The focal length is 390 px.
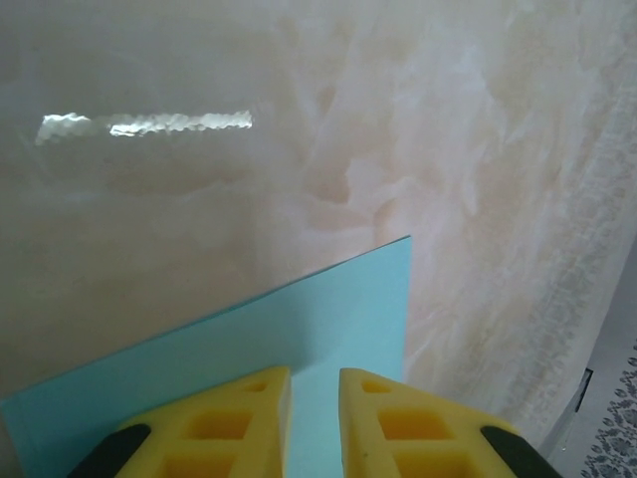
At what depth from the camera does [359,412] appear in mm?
68

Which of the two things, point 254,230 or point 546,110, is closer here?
point 254,230

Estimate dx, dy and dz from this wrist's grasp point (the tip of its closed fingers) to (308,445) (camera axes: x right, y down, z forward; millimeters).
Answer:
(-2, 21, 13)

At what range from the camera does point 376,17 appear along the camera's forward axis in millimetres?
77

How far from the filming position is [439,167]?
4.38 inches

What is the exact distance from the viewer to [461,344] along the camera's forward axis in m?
0.169

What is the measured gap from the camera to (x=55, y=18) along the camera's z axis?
0.044m

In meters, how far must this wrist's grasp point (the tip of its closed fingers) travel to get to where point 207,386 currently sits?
0.028

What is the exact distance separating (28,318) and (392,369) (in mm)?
106

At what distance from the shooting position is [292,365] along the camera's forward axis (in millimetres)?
92

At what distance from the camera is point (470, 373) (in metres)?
0.191

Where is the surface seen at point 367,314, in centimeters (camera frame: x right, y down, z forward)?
(1.5, 2.0, 10.7)

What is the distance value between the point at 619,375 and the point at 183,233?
2.411 ft

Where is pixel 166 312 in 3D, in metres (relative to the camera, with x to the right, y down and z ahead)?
(-0.025, 0.012, 0.066)

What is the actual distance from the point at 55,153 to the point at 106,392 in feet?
0.123

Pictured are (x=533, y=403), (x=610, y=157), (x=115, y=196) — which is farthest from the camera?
(x=533, y=403)

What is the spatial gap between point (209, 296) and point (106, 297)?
1.8 cm

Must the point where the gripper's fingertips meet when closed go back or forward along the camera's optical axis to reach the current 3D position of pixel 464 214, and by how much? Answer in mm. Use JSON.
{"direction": "forward", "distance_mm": 38}

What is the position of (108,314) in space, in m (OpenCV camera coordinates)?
(-0.031, 0.011, 0.059)

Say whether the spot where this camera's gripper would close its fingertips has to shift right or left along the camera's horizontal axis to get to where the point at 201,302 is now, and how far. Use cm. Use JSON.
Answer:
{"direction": "left", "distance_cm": 2.1}

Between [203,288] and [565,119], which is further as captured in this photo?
[565,119]

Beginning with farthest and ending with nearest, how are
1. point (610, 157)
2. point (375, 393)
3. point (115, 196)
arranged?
point (610, 157), point (375, 393), point (115, 196)

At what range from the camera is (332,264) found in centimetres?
9.2

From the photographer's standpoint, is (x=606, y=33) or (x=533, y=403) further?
(x=533, y=403)

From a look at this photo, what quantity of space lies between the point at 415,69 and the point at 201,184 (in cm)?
5.9

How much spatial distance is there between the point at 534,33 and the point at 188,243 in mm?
131

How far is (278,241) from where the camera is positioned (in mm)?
78
